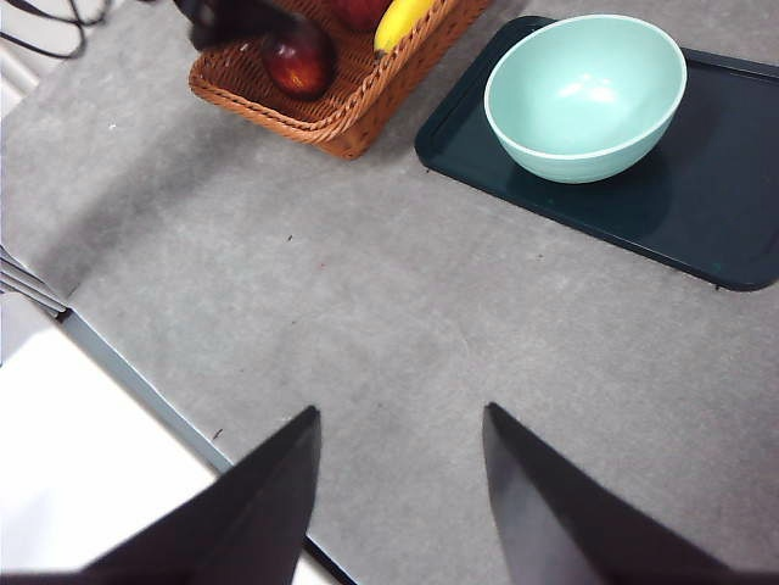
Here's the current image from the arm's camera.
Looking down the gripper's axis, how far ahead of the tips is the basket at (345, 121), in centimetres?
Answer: 30.3 centimetres.
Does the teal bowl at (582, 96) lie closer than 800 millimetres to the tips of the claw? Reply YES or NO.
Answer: YES.
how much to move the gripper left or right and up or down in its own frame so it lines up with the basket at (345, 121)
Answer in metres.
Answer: 0.039 metres left, 0.043 metres up.
